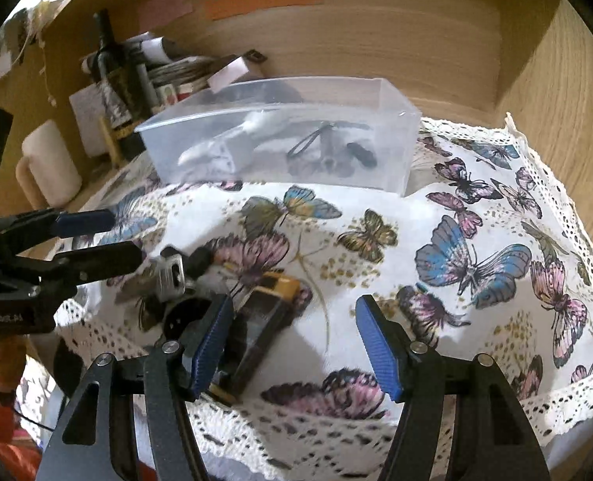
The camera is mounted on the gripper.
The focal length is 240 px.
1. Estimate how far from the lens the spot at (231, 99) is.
approximately 30.6 cm
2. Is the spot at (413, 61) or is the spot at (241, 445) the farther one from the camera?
the spot at (413, 61)
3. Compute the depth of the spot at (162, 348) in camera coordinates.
approximately 7.2 cm
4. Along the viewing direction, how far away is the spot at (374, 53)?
approximately 29.4 cm
